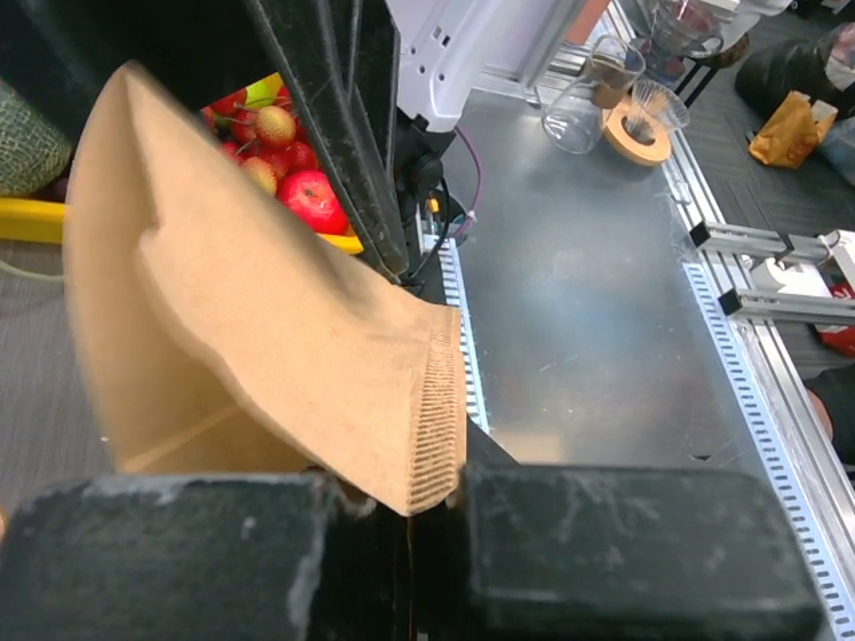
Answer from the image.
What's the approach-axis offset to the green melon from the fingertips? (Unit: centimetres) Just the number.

25.9

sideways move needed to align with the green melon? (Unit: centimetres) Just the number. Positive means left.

+28.1

